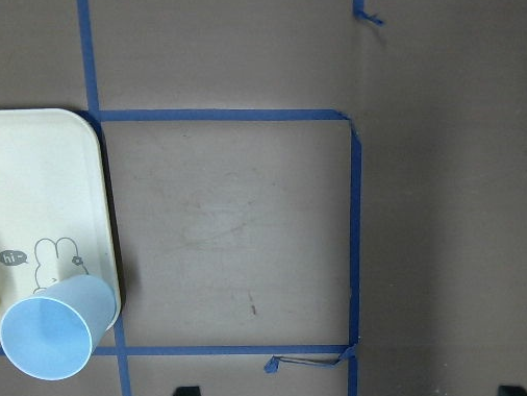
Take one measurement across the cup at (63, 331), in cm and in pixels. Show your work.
Physical span ≈ 7.5 cm
Edges: (43, 290), (81, 368)
Apparent span = √((81 − 43)² + (368 − 290)²) = 87 px
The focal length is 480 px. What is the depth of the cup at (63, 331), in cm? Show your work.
Depth = focal length × physical span ÷ apparent span = 480 × 7.5 ÷ 87 = 41.4 cm
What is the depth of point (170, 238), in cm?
46.9
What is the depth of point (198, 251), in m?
0.473
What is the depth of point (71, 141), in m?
0.443
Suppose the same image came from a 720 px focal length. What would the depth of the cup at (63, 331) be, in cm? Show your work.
Depth = focal length × physical span ÷ apparent span = 720 × 7.5 ÷ 87 = 62.1 cm
